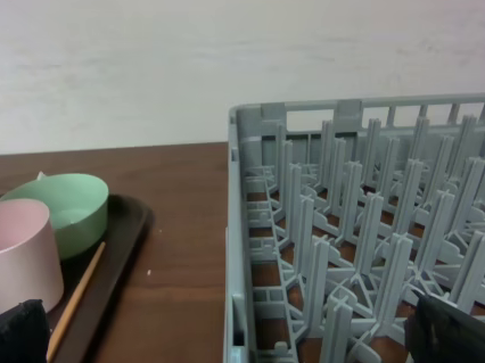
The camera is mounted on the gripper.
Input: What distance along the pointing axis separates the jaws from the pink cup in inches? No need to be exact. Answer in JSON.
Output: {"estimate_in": 6}
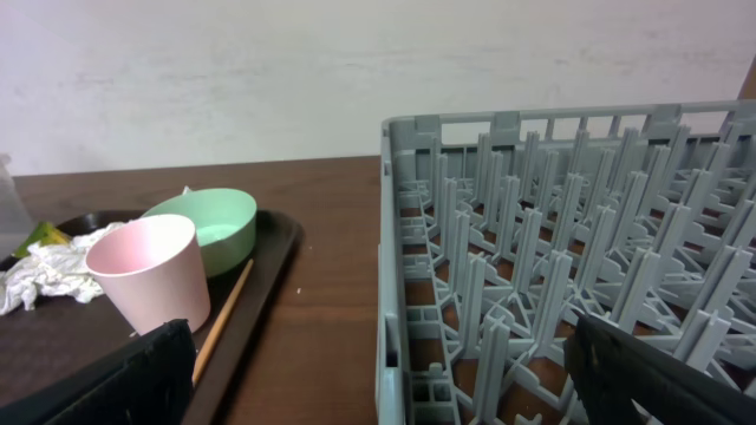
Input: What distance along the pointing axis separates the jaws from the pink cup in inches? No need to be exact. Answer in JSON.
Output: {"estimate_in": 6}
